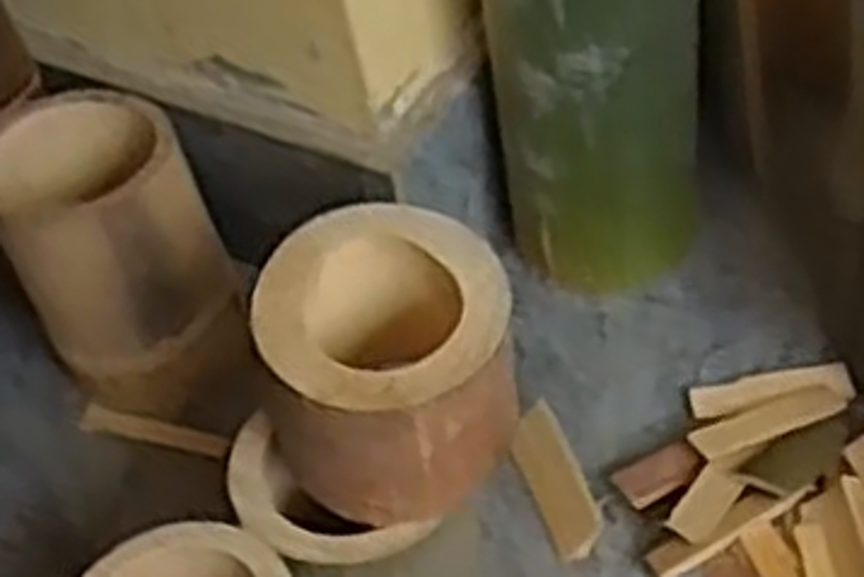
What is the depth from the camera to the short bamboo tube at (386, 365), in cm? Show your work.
Edge pixels: (384, 202), (384, 528)
Physical size across the view ≈ 12.1 cm
Size in the image = 528 - 202 = 326 px
Focal length ≈ 1570 px
Distance from the camera = focal length · physical size / size in the image = 1570 · 12.1 / 326 = 58.3 cm
